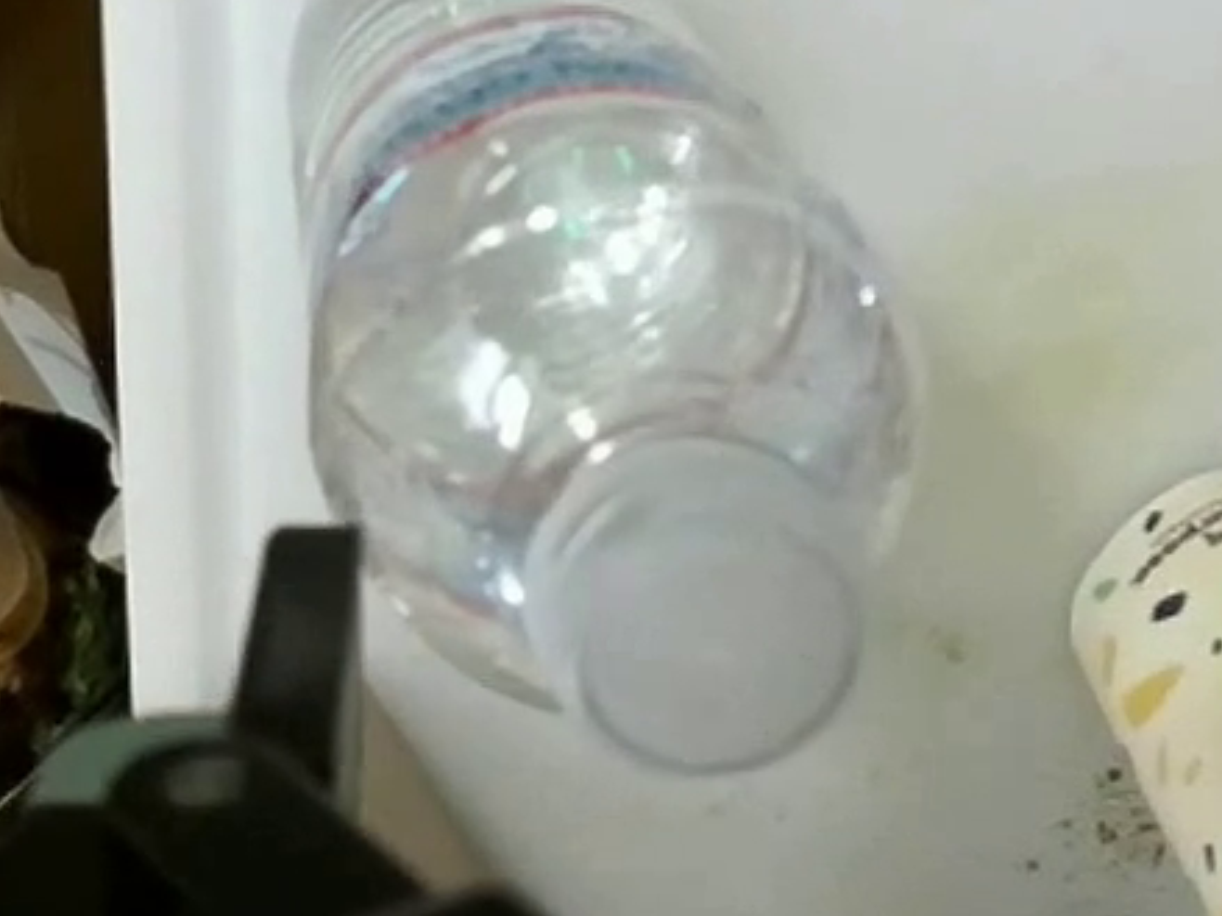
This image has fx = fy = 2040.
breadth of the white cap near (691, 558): 0.027 meters
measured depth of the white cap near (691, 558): 0.165 meters
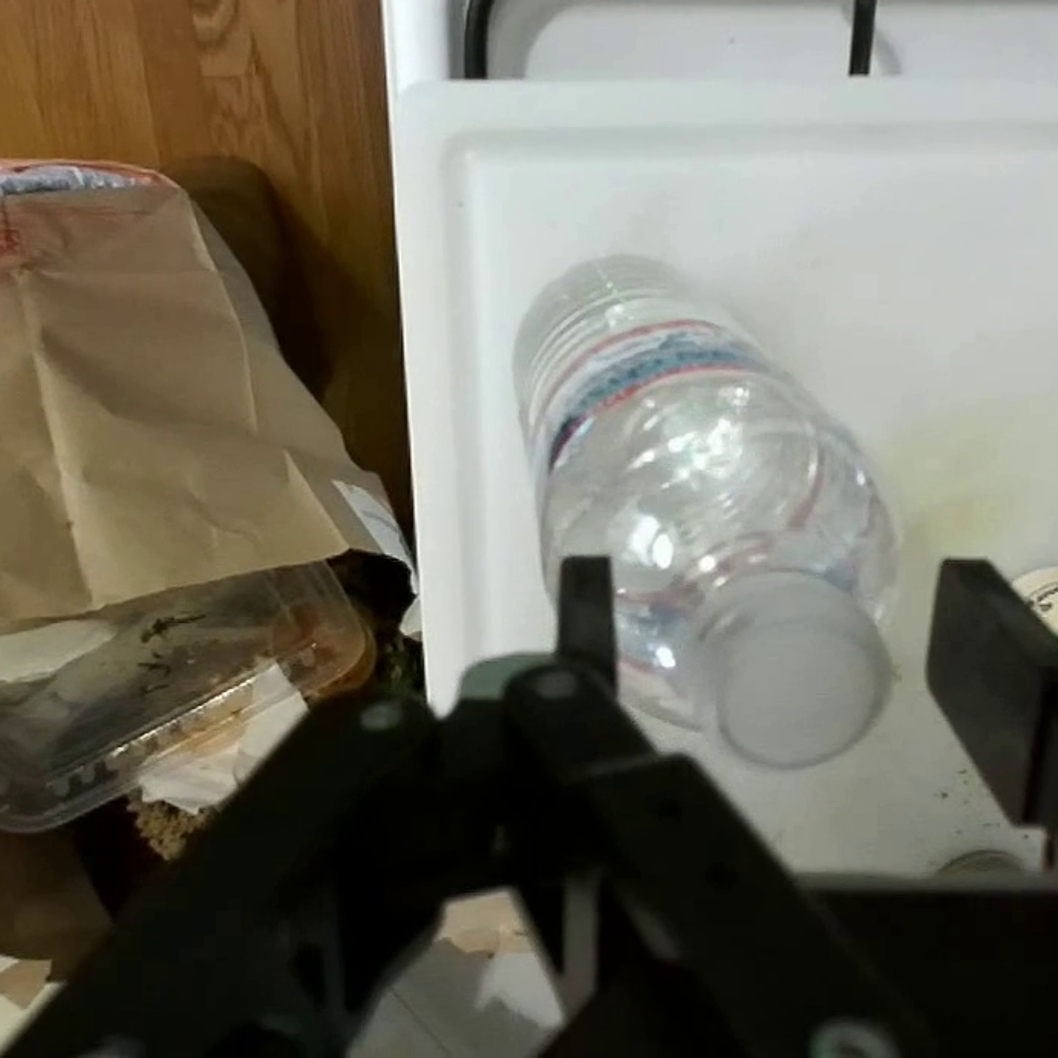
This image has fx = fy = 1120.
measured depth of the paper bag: 0.507 meters
